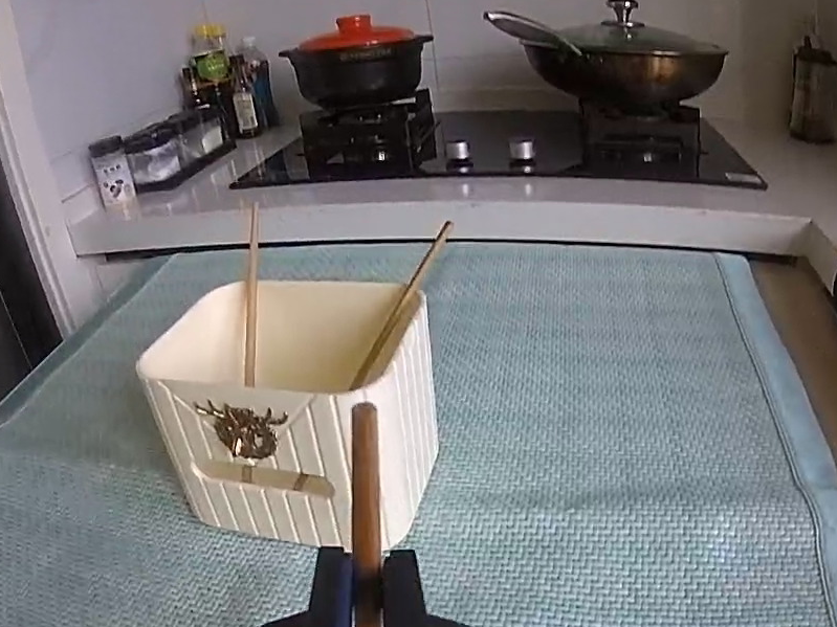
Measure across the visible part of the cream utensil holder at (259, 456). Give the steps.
Real size ≈ 18.0 cm
Opposite edges: (287, 282), (287, 539)
Size in the image = 539 - 282 = 257 px
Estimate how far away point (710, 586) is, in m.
0.335
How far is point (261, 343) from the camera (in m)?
0.473
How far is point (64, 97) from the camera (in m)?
0.863
